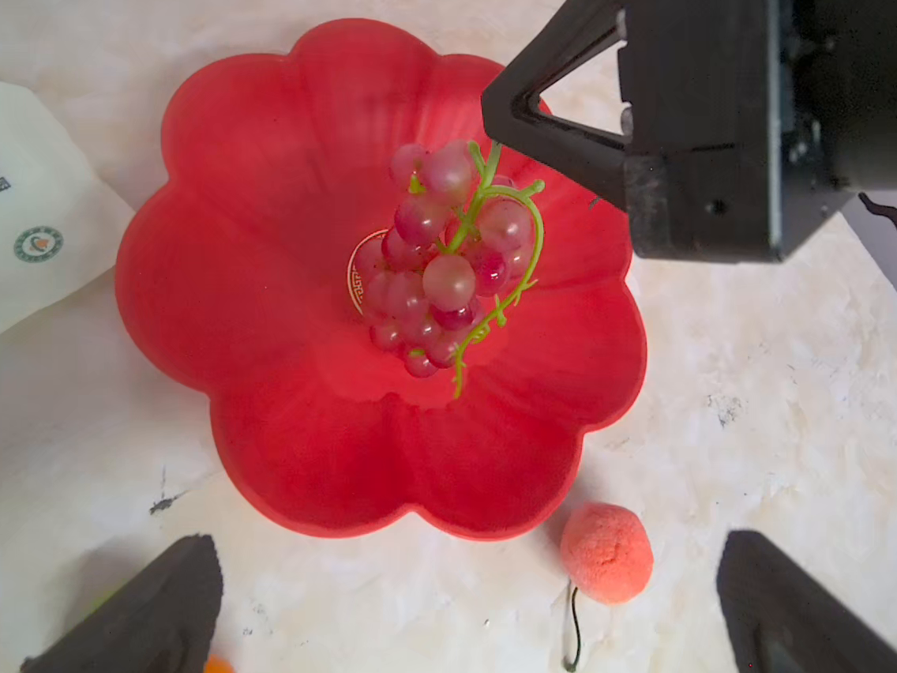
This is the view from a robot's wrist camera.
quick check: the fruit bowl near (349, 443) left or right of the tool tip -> left
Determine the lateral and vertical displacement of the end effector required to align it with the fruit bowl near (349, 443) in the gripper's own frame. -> 5.0 cm to the left, 8.7 cm down
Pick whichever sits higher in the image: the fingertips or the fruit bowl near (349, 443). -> the fruit bowl near (349, 443)
